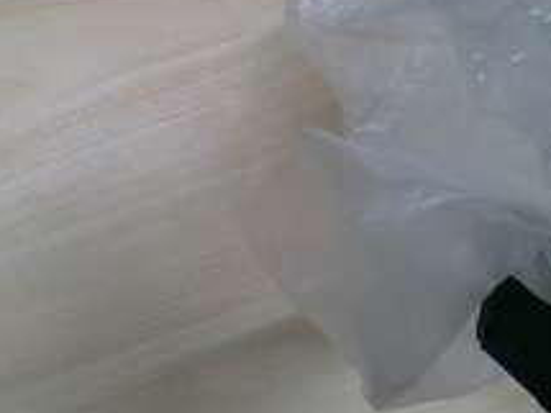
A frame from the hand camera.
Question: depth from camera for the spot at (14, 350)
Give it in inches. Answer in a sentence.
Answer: In camera coordinates, the spot at (14, 350) has a depth of 5.7 in.

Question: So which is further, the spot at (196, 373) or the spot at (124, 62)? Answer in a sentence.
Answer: Of the pair the spot at (196, 373) and the spot at (124, 62), the one farther out is the spot at (124, 62).

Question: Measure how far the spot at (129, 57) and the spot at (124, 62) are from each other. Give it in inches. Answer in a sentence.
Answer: The vector from the spot at (129, 57) to the spot at (124, 62) has a length of 0.1 in.

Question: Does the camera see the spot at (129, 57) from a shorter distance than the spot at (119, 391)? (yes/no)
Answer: No

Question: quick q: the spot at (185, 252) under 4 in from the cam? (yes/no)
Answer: No

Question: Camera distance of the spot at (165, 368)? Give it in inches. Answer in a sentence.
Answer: The camera sees the spot at (165, 368) at a depth of 6.0 in.

